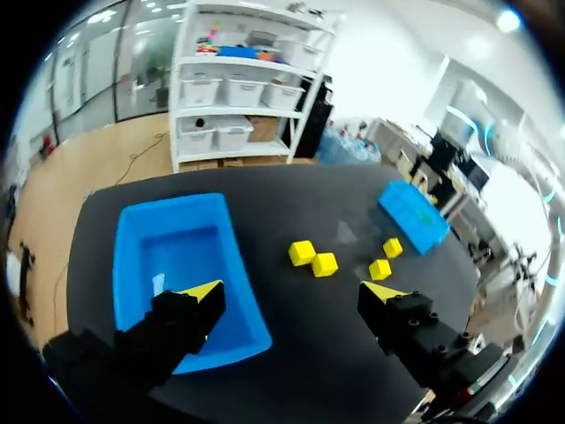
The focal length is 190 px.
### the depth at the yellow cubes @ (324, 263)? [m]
~0.30 m

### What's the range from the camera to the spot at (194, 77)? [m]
~0.95 m

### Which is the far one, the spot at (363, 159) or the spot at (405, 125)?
the spot at (405, 125)

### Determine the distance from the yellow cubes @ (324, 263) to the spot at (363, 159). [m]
~1.69 m

